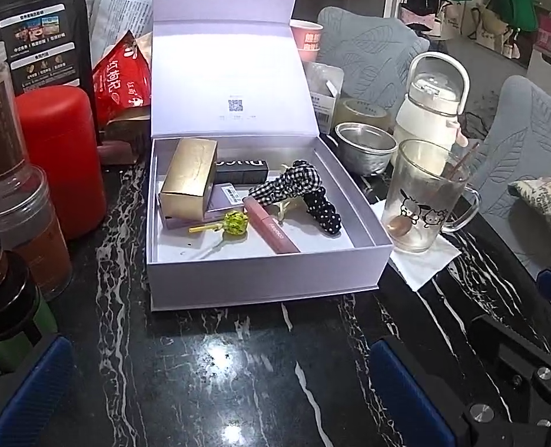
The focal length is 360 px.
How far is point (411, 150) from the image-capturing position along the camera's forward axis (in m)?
0.392

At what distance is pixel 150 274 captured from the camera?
275 mm

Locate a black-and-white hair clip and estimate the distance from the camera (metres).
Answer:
(299, 192), 0.403 metres

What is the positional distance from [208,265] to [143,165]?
0.878 ft

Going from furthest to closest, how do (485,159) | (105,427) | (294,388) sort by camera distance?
1. (485,159)
2. (294,388)
3. (105,427)

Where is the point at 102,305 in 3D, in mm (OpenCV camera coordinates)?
(-155, 75, 295)

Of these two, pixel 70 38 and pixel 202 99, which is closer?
pixel 70 38

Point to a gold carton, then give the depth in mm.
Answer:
(188, 182), 361 mm

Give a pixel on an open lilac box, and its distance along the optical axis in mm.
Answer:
[266, 272], 303 mm

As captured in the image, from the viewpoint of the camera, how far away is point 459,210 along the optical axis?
1.647ft

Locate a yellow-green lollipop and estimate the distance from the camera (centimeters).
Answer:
[234,223], 37.3 centimeters

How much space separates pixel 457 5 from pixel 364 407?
2.384m

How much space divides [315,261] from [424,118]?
307mm

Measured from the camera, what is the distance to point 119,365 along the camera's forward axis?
0.254 m

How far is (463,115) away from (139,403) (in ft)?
7.384

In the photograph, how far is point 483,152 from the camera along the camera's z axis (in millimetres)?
665

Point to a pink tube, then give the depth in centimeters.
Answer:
[271, 233], 37.7 centimeters

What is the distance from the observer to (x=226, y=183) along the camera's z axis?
43.6 cm

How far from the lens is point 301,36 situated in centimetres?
58.6

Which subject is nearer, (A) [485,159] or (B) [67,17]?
(B) [67,17]

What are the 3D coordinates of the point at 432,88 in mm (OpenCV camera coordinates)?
(227, -187, 451)

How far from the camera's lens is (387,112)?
629 millimetres

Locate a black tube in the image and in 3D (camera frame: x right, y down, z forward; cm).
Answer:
(241, 170), at (-4.2, -6.7, 44.7)
